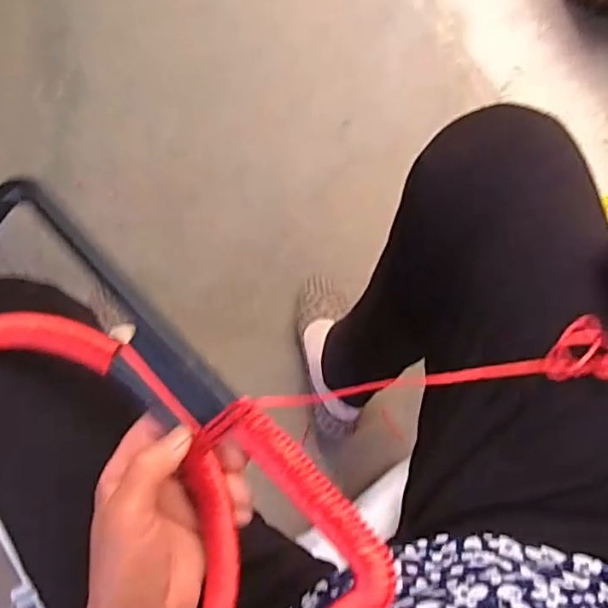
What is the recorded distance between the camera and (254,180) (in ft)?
3.185

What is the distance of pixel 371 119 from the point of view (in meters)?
0.970

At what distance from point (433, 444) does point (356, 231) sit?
1.709ft

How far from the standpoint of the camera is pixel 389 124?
3.138 ft

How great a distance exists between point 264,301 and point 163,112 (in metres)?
0.395

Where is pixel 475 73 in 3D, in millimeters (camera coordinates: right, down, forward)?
(271, -368, 995)

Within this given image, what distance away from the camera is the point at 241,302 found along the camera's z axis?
896 millimetres

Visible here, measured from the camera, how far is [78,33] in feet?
3.397

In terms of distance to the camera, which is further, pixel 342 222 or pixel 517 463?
pixel 342 222

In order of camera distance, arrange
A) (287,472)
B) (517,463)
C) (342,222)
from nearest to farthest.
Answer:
(287,472) → (517,463) → (342,222)

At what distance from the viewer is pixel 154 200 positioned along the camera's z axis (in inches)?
37.34

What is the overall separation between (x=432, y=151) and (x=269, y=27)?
732 mm

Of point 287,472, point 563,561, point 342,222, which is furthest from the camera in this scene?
point 342,222

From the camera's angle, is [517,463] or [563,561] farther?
[517,463]

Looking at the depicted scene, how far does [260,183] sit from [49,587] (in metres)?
0.731

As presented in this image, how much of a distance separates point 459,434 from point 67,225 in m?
0.305

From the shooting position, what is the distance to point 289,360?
86.7cm

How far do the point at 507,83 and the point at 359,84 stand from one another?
239 mm

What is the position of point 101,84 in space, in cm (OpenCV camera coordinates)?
(-36.0, -37.6, 101.1)

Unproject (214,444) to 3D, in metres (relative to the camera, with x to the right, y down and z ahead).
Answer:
(-0.052, 0.080, 0.310)

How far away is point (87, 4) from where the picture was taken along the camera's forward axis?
3.465 ft

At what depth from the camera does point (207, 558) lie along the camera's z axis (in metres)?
0.314
